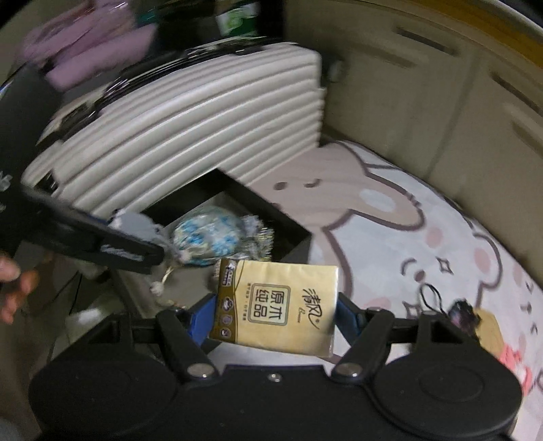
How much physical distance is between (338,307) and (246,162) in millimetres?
307

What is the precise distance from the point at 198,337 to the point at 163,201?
24.7cm

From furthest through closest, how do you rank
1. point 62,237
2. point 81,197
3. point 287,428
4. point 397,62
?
point 397,62, point 81,197, point 62,237, point 287,428

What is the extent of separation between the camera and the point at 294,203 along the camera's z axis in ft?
1.263

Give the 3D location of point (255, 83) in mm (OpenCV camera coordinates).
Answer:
(-28, -200, 288)

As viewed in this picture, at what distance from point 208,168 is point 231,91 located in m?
0.111

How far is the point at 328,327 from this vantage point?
122 mm

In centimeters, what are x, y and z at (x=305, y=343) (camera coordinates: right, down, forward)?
(1.5, 5.5, 12.1)

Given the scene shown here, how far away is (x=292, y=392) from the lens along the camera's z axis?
49 mm

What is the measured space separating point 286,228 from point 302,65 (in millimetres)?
250

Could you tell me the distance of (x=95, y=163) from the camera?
0.205m

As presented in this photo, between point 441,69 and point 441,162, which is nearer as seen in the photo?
point 441,69

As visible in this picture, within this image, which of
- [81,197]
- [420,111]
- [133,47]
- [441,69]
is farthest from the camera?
[133,47]

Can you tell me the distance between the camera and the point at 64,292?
46.7 centimetres

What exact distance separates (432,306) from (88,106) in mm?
528

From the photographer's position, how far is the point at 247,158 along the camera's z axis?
377 millimetres

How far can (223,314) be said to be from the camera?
0.132m

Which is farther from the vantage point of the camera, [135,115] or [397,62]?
[397,62]

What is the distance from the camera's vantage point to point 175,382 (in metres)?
0.049

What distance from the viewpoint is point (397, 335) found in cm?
8.1

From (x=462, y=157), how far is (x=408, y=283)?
24.4cm

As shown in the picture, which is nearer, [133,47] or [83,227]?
[83,227]

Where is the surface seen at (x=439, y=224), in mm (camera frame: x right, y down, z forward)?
(273, -19, 361)
